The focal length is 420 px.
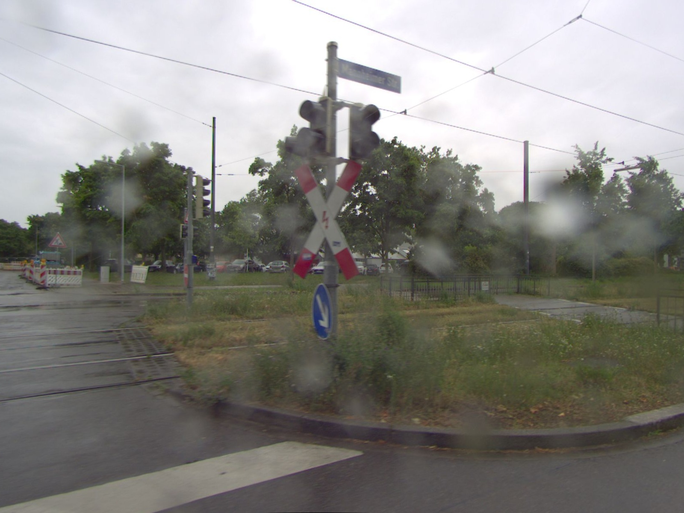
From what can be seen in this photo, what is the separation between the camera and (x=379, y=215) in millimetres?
31694

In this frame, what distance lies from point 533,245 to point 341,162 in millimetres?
37602

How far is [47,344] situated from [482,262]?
1195 inches

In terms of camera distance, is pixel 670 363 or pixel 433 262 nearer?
pixel 670 363

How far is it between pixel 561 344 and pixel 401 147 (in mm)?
4199

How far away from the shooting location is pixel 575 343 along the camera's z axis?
6.93 metres

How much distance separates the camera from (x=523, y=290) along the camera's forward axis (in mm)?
20173

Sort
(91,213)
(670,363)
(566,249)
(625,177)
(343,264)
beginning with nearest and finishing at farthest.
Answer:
(343,264)
(670,363)
(625,177)
(91,213)
(566,249)

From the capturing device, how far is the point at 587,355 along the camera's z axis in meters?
6.58

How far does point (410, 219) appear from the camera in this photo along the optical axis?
31.1m

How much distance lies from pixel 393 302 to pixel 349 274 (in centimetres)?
964

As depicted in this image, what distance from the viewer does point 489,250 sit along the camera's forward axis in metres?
36.5

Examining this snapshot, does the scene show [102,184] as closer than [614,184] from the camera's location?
No

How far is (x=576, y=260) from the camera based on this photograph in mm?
39459

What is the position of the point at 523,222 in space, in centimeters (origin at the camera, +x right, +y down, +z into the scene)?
(1530, -273, 3652)

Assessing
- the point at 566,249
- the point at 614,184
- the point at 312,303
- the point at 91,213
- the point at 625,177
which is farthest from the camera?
the point at 566,249

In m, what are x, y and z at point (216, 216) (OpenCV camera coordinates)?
(-22.80, -6.98, 75.23)

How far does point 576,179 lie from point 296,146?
2178 cm

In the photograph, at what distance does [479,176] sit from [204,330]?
29.5 m

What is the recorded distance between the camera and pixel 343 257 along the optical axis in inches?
176

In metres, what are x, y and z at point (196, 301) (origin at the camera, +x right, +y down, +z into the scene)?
(-3.91, 1.17, 11.12)

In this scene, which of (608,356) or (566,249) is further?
(566,249)

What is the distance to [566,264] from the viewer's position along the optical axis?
4091 cm
